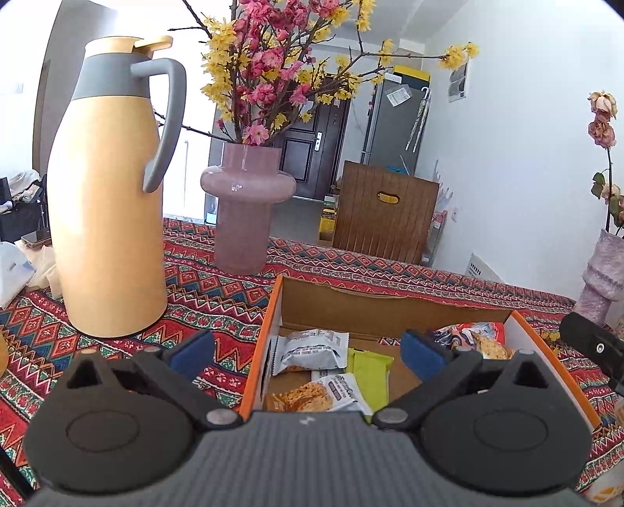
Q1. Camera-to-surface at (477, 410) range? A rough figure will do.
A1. Around 54 mm.

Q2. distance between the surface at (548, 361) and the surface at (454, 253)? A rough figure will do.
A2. Around 1597 mm.

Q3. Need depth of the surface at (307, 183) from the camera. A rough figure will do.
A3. Around 4613 mm.

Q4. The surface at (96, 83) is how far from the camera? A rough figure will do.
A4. Around 174 mm.

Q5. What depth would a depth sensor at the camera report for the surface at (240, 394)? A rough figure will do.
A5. Around 240 mm.

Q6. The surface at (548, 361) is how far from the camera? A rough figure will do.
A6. Around 236 mm.

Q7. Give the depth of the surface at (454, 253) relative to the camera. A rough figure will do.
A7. Around 1687 mm.

